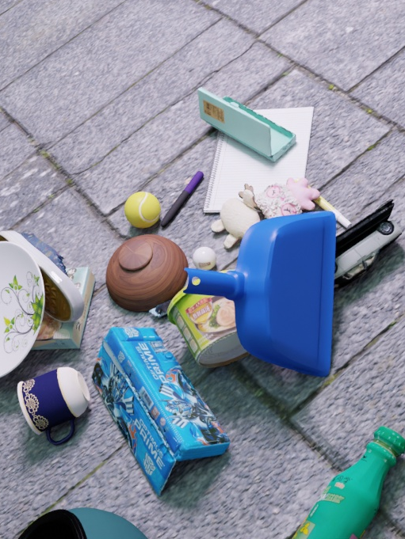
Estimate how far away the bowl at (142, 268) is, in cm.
123.1
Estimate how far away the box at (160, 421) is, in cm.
109.3
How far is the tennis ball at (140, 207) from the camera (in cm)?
130.3
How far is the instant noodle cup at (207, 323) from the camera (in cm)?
108.7
